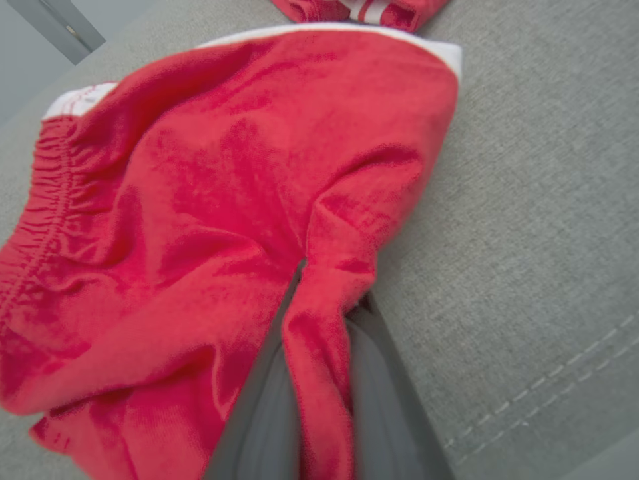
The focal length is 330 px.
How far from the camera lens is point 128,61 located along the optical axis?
0.25 metres

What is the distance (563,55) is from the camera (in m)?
0.12

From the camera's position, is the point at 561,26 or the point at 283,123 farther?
the point at 561,26

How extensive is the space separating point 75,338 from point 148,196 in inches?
2.28

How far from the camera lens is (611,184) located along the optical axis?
10.2 cm

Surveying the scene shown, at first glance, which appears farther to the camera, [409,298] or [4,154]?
[4,154]

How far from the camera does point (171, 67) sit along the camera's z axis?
11.1 cm

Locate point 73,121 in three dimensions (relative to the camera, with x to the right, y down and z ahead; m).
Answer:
(-0.090, -0.044, 0.118)

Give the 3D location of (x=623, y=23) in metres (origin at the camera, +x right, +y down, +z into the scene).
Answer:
(0.117, -0.083, 0.120)

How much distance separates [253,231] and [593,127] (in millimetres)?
122

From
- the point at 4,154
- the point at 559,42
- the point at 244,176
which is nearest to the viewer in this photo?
the point at 244,176

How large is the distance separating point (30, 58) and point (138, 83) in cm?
68.7

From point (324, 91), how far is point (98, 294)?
0.10 m

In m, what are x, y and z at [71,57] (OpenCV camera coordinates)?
(-0.458, -0.337, 0.585)

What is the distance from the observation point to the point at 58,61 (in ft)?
1.90

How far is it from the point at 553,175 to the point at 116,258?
0.15 meters

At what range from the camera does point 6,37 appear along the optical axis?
0.52 meters

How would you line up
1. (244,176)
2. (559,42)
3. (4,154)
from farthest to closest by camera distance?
(4,154)
(559,42)
(244,176)

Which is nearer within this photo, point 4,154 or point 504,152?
point 504,152

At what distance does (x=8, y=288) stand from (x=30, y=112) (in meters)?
0.25

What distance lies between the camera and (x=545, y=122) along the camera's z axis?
11.8cm

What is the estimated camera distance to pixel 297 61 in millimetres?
109

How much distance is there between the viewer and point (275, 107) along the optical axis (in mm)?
110
